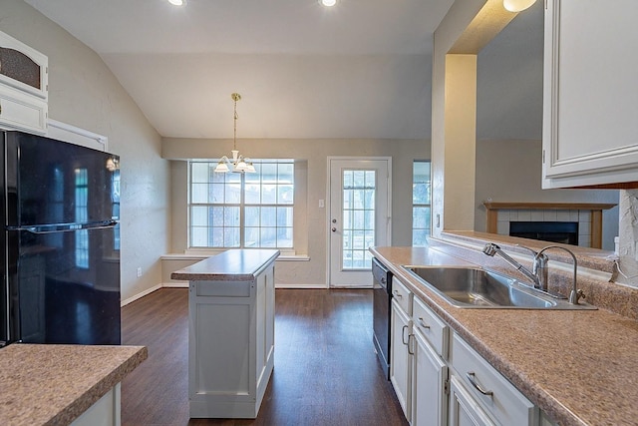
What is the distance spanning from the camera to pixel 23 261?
1642 millimetres

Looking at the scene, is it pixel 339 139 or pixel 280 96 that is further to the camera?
pixel 339 139

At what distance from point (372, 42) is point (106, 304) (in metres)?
3.15

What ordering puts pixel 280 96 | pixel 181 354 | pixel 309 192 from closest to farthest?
pixel 181 354 < pixel 280 96 < pixel 309 192

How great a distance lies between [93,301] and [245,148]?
3.04 meters

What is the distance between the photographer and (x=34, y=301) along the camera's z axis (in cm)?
169

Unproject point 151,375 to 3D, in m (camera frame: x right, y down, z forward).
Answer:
(-1.20, 1.16, 2.26)

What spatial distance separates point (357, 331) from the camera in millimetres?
3100

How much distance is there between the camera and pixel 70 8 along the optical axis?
2.67 metres

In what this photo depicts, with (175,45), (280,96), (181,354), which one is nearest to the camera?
(181,354)

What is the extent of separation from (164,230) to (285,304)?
230 centimetres

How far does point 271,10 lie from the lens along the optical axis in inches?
104

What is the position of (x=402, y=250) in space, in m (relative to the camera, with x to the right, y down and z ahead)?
(0.69, 0.31, 2.61)

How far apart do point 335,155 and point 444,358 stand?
12.4ft

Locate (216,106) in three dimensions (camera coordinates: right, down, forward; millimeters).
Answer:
(-1310, -1368, 4051)

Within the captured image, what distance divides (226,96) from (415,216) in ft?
10.3

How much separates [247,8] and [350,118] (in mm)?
1971

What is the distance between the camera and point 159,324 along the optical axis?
3227mm

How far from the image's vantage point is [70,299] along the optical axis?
192 cm

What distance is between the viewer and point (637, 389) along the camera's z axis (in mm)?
607

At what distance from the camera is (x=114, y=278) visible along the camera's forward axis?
2326mm

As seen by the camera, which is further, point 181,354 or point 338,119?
point 338,119

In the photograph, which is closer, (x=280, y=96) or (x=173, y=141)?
(x=280, y=96)
